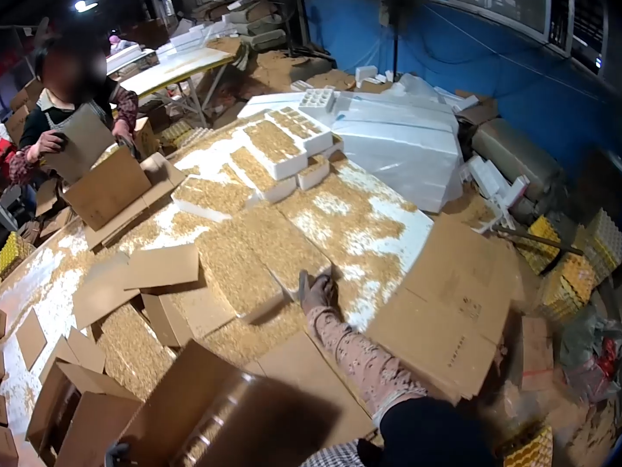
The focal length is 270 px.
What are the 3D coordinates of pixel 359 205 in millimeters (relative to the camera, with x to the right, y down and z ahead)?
(160, -90, 861)

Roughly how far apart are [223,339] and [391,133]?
1229mm

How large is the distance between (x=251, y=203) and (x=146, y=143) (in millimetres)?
1491

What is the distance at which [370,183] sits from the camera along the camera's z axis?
921mm

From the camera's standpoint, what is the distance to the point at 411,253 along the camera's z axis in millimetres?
748

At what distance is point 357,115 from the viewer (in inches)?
56.66

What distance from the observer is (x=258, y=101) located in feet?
5.832

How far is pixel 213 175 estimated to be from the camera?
982mm

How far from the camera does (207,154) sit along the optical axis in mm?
1081

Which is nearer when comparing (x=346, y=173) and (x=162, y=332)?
(x=162, y=332)

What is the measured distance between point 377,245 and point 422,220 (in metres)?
0.191

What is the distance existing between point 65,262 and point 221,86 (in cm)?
345.9

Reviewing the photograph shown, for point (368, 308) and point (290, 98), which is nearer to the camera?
point (368, 308)

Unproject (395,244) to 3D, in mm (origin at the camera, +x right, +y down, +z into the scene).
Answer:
(255, 34, 773)

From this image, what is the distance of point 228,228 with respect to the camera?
72.5cm

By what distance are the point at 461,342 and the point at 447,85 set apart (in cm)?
282.0

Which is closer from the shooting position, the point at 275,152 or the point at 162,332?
the point at 162,332

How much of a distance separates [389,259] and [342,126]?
0.887 meters

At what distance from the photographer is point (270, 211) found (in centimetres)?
76.4

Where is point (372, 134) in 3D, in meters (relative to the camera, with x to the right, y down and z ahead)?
(0.327, -0.505, 1.284)

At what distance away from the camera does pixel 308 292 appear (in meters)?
0.570
